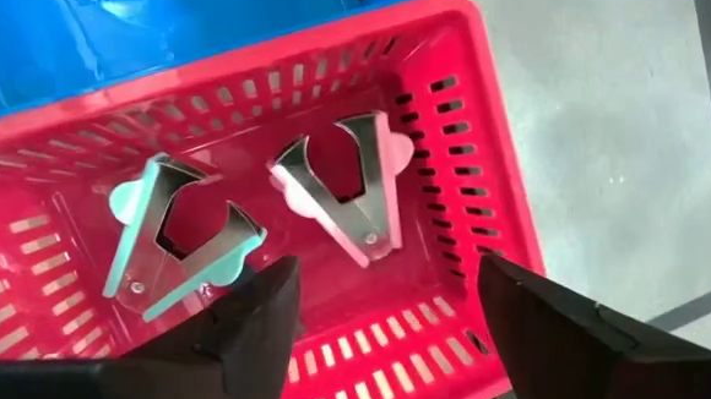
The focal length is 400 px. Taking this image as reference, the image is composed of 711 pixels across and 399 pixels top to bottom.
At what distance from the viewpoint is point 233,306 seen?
0.244ft

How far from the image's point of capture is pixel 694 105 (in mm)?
1183

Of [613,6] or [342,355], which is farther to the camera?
[613,6]

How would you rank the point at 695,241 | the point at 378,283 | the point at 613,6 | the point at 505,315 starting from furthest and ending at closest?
1. the point at 695,241
2. the point at 613,6
3. the point at 378,283
4. the point at 505,315

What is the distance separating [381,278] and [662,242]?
4.550 feet

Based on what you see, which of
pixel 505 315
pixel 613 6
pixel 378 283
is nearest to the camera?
pixel 505 315

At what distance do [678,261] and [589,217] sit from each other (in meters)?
0.377

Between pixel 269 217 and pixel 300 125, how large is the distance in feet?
0.119

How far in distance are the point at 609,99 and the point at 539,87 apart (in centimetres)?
23.2

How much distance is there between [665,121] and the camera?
45.74 inches

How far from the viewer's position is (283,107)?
133 mm

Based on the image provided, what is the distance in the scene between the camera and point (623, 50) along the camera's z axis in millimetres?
1110

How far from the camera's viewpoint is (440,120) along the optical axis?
12.4cm

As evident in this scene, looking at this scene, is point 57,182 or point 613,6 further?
point 613,6

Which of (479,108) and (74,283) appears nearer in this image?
(479,108)

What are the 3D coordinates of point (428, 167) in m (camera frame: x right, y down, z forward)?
(0.026, -0.012, 0.142)

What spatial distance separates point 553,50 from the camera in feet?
3.471

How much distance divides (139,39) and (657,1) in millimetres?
1457

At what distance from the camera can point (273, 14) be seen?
0.476ft

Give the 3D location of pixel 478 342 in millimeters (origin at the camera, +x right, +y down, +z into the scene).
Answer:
(42, 49, 134)

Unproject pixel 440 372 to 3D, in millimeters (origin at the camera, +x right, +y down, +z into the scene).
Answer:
(27, 56, 126)

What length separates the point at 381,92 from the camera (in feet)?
0.493

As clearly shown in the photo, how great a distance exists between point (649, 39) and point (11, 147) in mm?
1458
